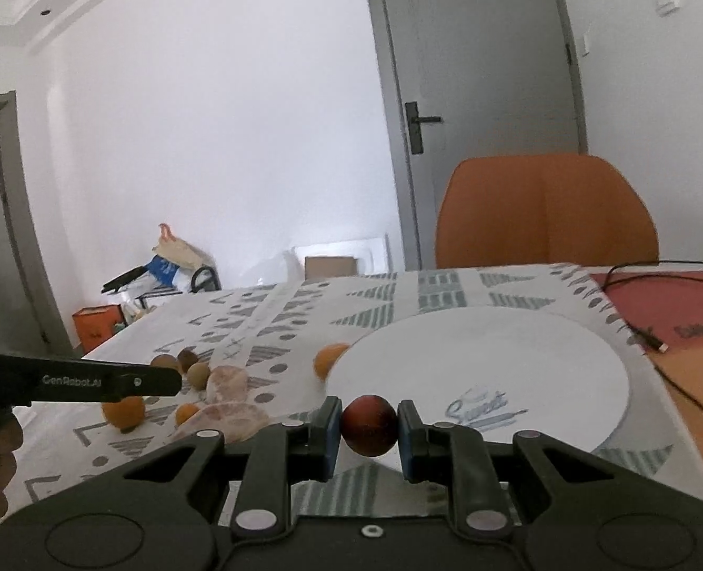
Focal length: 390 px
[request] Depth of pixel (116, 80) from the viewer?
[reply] 1.832m
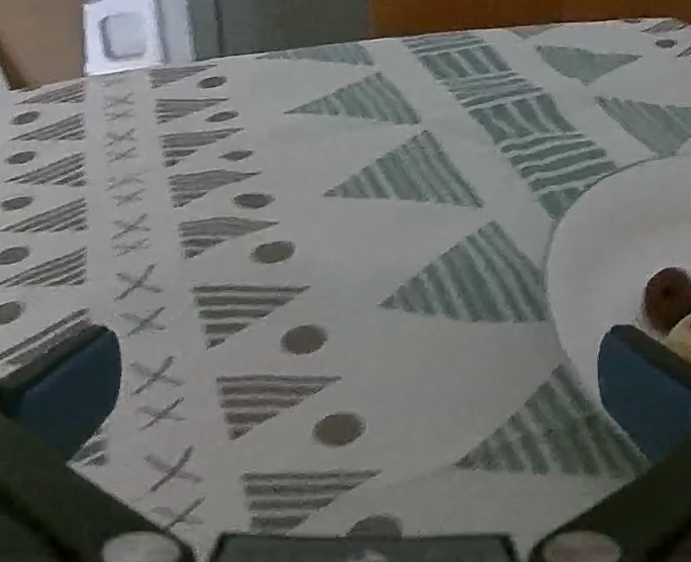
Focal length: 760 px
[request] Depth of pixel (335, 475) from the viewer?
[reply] 0.270m
